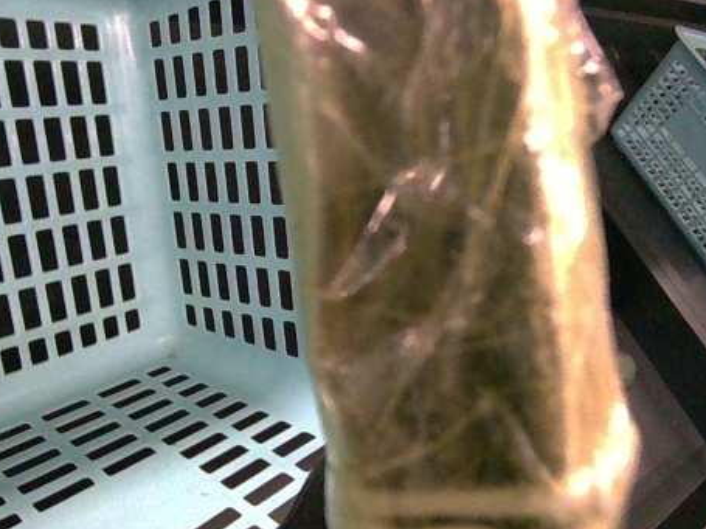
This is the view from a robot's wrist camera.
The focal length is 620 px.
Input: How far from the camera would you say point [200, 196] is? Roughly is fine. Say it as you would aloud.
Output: thirty-two centimetres
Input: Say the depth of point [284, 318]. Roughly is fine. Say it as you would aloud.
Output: thirty-one centimetres
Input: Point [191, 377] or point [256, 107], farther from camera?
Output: point [191, 377]
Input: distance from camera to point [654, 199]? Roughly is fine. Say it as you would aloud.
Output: one hundred centimetres
